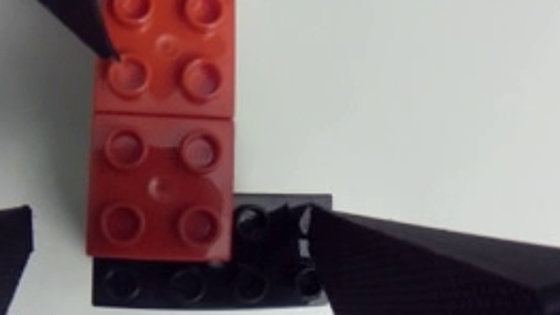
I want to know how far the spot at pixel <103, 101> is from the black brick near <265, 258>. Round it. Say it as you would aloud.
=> two inches
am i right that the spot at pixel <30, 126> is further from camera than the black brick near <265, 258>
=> yes
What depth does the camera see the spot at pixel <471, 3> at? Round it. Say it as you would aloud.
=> nine inches
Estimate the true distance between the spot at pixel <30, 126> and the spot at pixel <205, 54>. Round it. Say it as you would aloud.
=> four inches
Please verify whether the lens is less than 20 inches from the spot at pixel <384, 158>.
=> yes
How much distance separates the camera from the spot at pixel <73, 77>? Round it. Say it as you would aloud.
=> seven inches
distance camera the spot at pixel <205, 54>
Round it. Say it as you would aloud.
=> four inches
